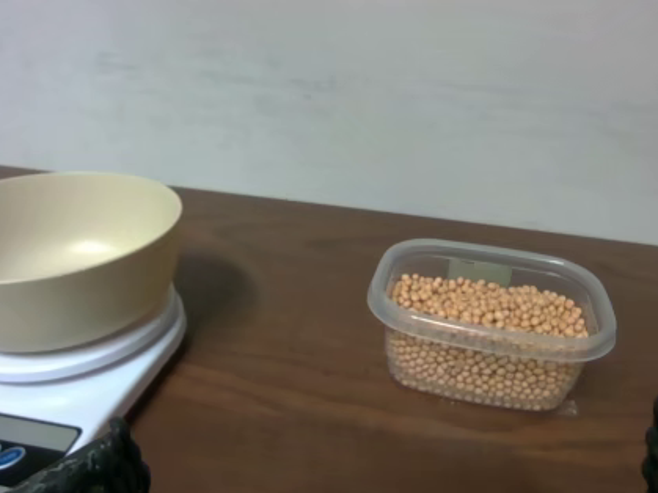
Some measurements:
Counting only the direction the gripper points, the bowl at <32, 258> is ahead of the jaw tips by 28 cm.
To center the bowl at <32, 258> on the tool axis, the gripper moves 26 cm left and 7 cm down.
